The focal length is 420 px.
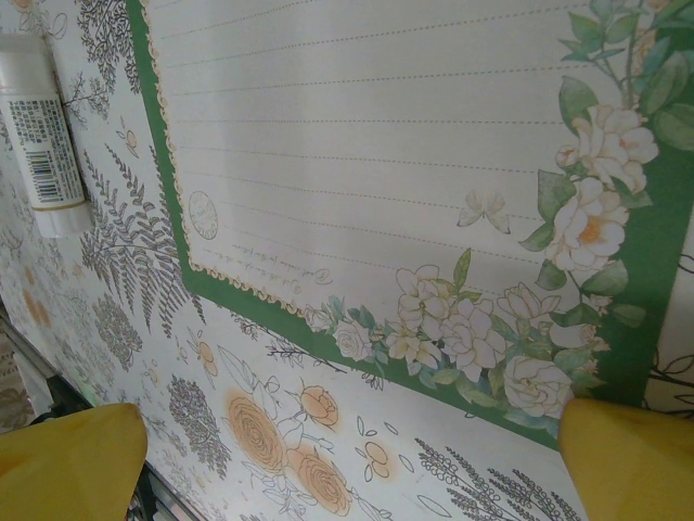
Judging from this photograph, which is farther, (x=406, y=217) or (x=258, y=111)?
(x=258, y=111)

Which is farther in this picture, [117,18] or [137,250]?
[137,250]

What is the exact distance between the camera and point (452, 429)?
0.12 m

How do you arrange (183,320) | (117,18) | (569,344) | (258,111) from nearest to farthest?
(569,344) < (258,111) < (117,18) < (183,320)

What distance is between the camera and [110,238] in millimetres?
231

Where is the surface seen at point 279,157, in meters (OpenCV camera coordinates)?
(-0.021, -0.030, 0.126)

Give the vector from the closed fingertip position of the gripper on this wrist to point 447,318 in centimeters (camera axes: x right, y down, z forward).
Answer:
(2.3, -2.1, 1.1)

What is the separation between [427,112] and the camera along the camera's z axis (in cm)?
9.1

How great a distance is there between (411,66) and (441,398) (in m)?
0.08

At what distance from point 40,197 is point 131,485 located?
0.613 ft

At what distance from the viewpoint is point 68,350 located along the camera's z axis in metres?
0.38

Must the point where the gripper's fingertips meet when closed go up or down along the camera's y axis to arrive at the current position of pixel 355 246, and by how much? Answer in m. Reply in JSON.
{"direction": "up", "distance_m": 0.039}

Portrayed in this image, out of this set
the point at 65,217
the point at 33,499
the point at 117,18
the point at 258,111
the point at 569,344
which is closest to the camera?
the point at 33,499

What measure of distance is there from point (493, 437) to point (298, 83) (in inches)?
4.13

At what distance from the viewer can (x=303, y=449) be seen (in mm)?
169

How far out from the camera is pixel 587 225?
78 millimetres

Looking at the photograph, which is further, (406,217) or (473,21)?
(406,217)

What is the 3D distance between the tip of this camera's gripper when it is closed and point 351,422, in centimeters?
5.3

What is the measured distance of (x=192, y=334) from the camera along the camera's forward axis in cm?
20.2

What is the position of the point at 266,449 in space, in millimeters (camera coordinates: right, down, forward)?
(-38, 85, 189)

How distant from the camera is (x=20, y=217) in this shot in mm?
346

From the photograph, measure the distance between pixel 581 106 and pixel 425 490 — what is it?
0.11 m

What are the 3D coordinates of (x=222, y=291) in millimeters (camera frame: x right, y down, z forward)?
(-51, 13, 170)

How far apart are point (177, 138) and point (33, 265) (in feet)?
0.99

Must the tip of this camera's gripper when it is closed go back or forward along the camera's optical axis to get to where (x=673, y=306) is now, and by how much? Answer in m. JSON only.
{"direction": "back", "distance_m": 0.020}

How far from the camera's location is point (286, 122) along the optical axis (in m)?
0.12

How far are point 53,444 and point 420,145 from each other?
91 mm
